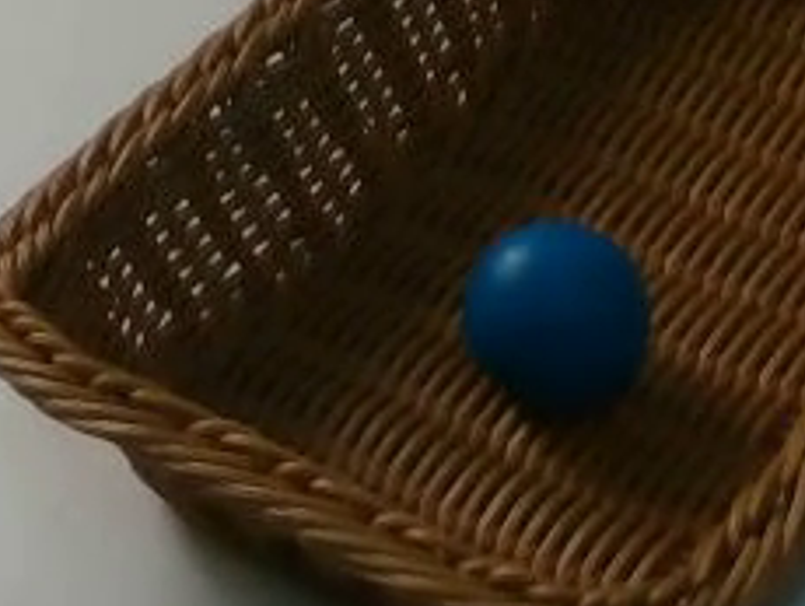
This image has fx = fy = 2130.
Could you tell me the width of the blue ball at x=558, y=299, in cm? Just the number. 4.2
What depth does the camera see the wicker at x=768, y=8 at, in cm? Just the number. 59.7
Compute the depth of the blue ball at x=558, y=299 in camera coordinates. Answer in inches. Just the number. 18.7
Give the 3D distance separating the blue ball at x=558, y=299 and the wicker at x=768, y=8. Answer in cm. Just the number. 16.4
